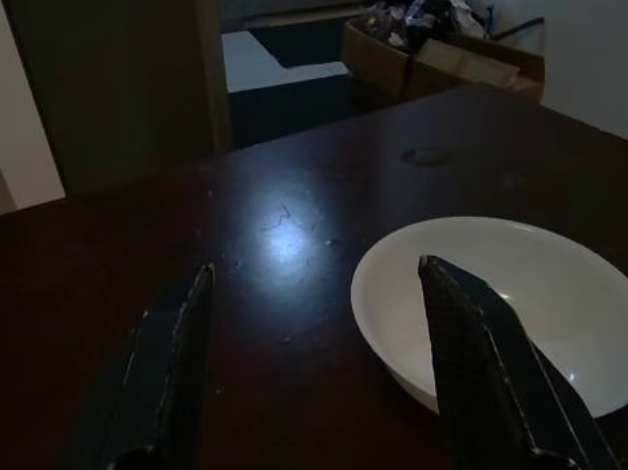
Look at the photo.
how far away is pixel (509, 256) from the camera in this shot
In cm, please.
Roughly 35.8cm
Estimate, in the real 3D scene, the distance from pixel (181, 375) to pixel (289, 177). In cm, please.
Roughly 44.7cm
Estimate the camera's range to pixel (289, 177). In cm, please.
Roughly 51.9cm
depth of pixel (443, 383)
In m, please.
Roughly 0.100m
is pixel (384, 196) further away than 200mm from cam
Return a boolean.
True
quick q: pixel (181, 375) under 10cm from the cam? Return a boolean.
True
